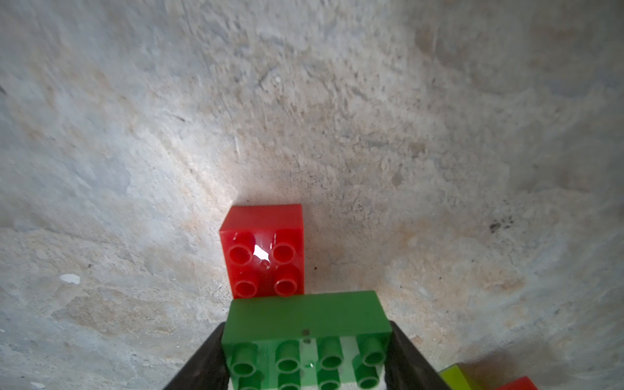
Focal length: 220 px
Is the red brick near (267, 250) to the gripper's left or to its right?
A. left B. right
A
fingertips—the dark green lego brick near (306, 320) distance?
0.6 in.
